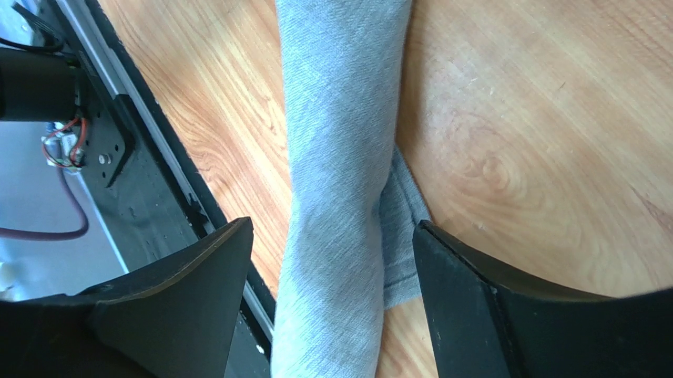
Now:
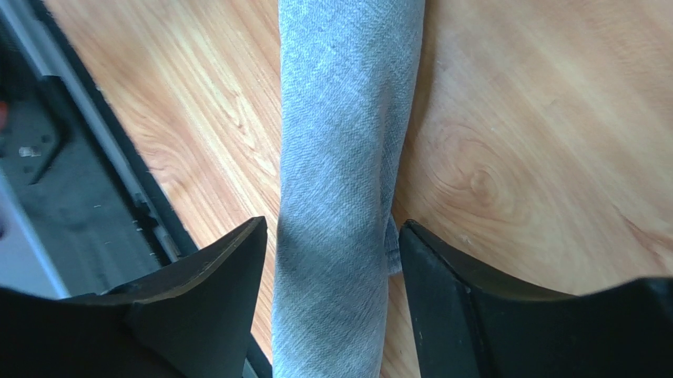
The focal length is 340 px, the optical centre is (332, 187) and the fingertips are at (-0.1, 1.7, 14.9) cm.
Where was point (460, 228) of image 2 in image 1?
[474, 215]
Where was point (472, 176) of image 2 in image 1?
[484, 163]
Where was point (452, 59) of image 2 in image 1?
[459, 50]
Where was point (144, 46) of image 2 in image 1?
[191, 62]
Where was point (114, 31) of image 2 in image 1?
[168, 51]
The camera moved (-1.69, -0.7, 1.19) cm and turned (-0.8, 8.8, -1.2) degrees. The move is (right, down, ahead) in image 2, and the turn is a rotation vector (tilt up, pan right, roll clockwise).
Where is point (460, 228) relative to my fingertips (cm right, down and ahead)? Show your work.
Same point in image 1: (474, 215)
Lens distortion: small
Without the rotation = (474, 215) rotated by (0.8, -8.8, 1.2) degrees = (415, 211)
Disparity in x = 415 − 460 = -45 px
Pixels from centre = 415 − 332 = 83 px
Depth = (focal length × move right − pixels from centre × move ahead) ÷ disparity = (340 × (-1.69) − 83 × 1.19) ÷ (-45) = (-574.6 − 98.77) ÷ (-45) = -673.37 ÷ (-45) = 15.0 cm
Right of the camera = (x − centre x) × depth ÷ focal length = (460 − 332) × 15.0 ÷ 340 = 5.6 cm
Down from the camera = (y − centre y) × depth ÷ focal length = (228 − 187) × 15.0 ÷ 340 = 1.8 cm
From the fingertips = (right, down, depth) − fingertips = (5.6, 1.8, 15.0) − (-0.1, 1.7, 14.9) = (5.7, 0.1, 0.1) cm
Between the fingers? no
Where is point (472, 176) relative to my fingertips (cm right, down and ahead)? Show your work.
Same point in image 1: (484, 163)
Lens distortion: small
Without the rotation = (484, 163) rotated by (0.8, -8.8, 1.2) degrees = (426, 162)
Disparity in x = 426 − 472 = -46 px
Pixels from centre = 426 − 332 = 94 px
Depth = (focal length × move right − pixels from centre × move ahead) ÷ disparity = (340 × (-1.69) − 94 × 1.19) ÷ (-46) = (-574.6 − 111.86) ÷ (-46) = -686.46 ÷ (-46) = 14.9 cm
Right of the camera = (x − centre x) × depth ÷ focal length = (472 − 332) × 14.9 ÷ 340 = 6.1 cm
Down from the camera = (y − centre y) × depth ÷ focal length = (176 − 187) × 14.9 ÷ 340 = -0.5 cm
From the fingertips = (right, down, depth) − fingertips = (6.1, -0.5, 14.9) − (-0.1, 1.7, 14.9) = (6.2, -2.2, 0.0) cm
Between the fingers? no
